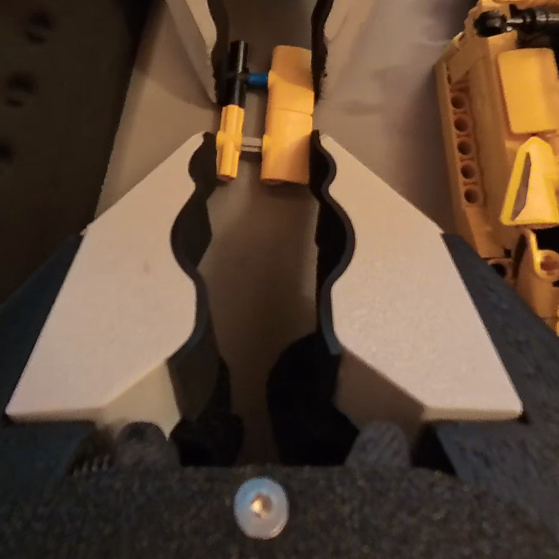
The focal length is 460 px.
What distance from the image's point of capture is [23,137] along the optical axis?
5.01 inches

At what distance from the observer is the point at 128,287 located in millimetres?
83

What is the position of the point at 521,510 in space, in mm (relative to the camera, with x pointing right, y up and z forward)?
(27, -25, 60)

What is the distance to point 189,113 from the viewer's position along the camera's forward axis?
14.9cm

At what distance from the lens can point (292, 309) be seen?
15.0 cm

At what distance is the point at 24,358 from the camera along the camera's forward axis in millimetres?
72

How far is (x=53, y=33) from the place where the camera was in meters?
0.128

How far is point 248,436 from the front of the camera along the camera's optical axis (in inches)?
5.86

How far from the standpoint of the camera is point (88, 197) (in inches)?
5.56

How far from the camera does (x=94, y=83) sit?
135mm
